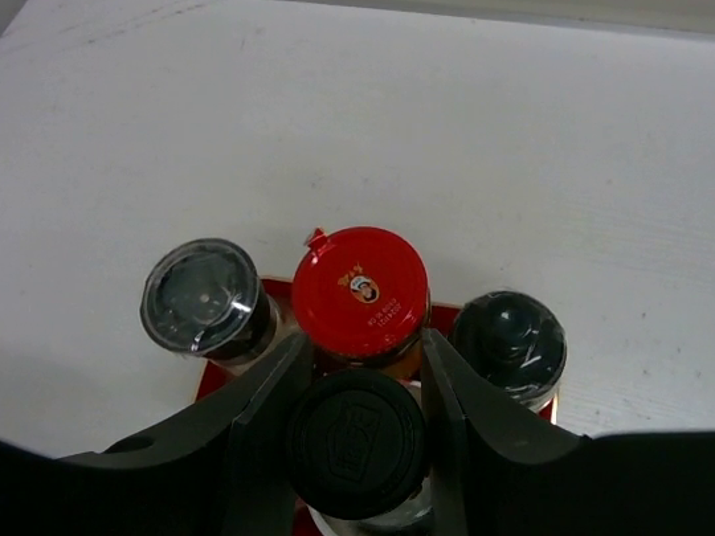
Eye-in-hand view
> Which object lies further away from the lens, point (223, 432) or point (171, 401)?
point (171, 401)
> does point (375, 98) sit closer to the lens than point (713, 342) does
no
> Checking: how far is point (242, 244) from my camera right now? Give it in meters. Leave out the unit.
0.431
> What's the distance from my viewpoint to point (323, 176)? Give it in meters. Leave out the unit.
0.446
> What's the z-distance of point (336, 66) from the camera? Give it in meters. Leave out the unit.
0.497
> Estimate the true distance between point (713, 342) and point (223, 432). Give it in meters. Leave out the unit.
0.368
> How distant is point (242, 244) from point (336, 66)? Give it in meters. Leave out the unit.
0.198
